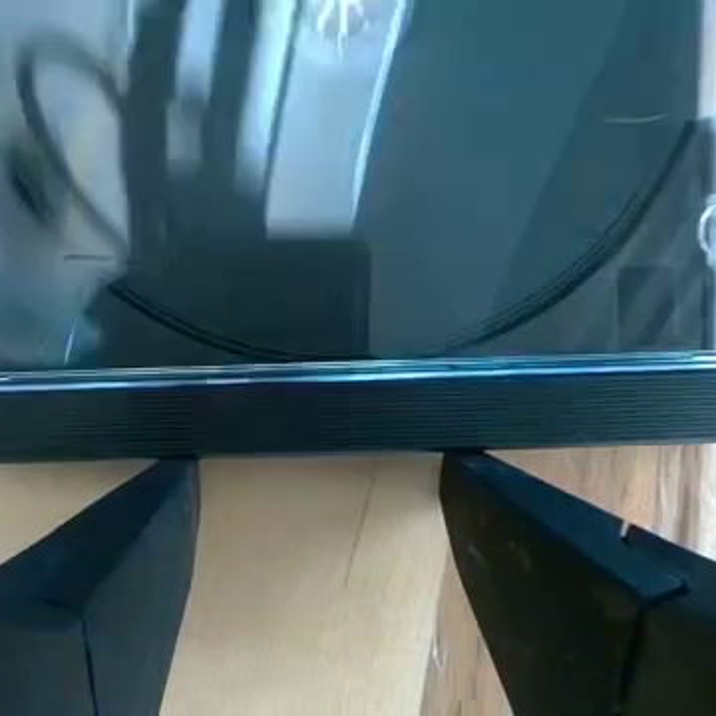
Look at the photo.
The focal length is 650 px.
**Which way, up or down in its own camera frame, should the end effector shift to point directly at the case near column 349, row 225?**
Up

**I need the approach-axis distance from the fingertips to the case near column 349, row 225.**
1.6 cm

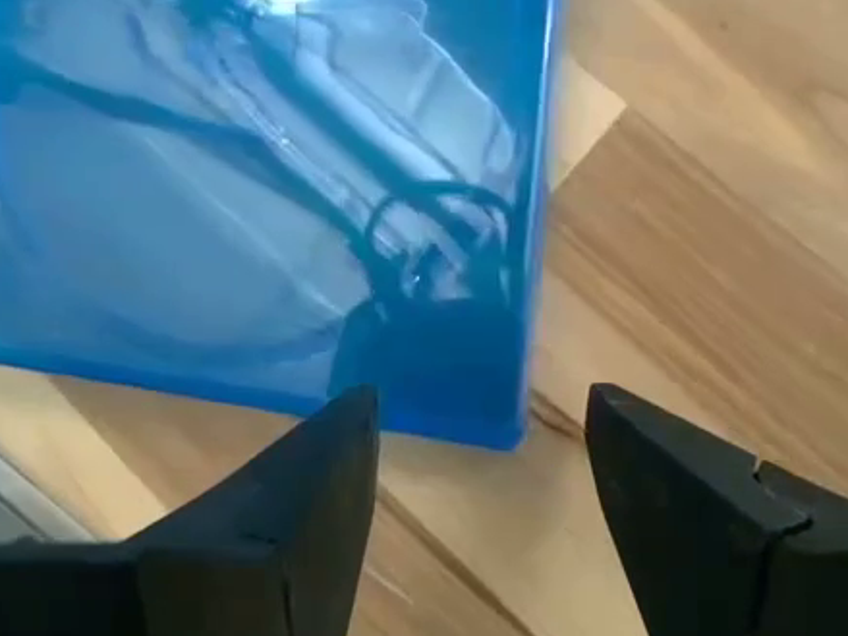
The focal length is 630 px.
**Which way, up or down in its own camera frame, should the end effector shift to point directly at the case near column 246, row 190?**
Up

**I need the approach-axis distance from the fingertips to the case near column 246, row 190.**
3.4 cm

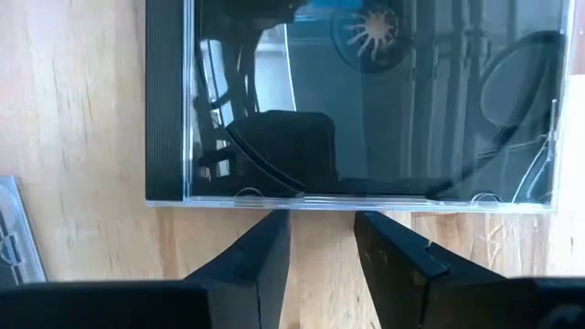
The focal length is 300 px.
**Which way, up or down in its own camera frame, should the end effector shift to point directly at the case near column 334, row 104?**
Up

